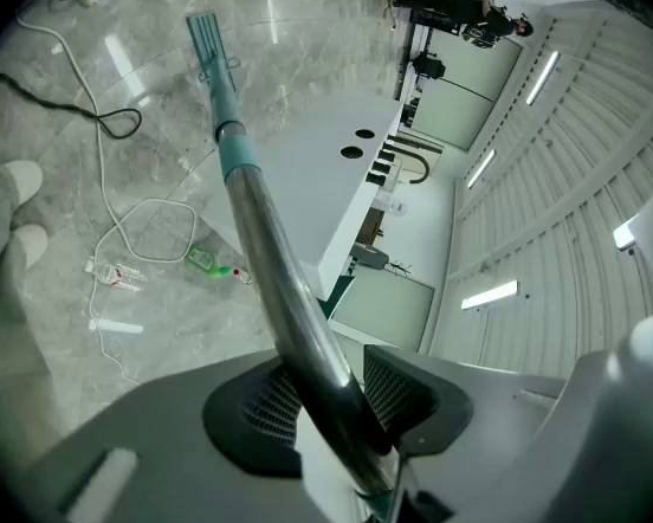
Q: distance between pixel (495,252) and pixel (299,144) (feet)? about 11 feet
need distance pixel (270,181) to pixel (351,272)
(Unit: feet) about 11 feet
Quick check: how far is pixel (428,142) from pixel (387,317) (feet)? about 18 feet
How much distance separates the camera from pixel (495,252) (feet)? about 7 feet
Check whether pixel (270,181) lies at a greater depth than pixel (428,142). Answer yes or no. no
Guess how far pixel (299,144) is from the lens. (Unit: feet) about 3 feet
